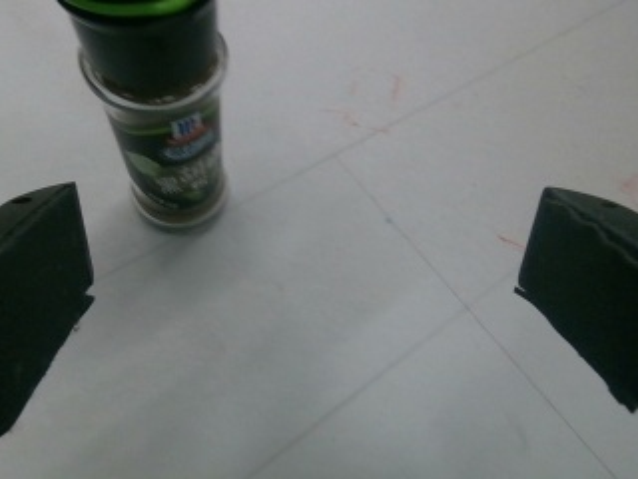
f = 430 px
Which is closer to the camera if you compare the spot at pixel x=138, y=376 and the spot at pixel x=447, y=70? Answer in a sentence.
The spot at pixel x=138, y=376 is in front.
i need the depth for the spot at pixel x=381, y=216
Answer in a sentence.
I'd estimate 20.2 cm.
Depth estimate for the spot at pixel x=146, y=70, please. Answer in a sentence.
Its depth is about 10.7 cm.
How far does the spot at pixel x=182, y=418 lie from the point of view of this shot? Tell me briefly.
15.0 cm, roughly.
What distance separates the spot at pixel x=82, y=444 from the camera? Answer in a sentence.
It's roughly 14.0 cm from the lens.
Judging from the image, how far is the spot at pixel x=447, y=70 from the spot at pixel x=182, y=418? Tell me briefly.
Estimated: 22.5 cm.
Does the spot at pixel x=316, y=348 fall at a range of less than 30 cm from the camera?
yes
